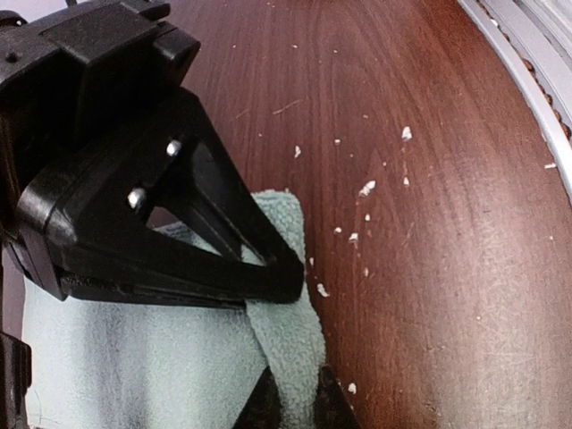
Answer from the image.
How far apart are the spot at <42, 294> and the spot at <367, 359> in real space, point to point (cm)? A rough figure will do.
21 centimeters.
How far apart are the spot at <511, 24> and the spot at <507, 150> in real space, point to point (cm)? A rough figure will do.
10 centimeters.
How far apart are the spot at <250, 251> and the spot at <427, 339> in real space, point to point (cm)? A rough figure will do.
7 centimeters.
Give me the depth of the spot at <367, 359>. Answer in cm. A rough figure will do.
10 centimeters.
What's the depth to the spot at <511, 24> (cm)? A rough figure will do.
12 centimeters.
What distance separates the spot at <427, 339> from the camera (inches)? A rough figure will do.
4 inches.
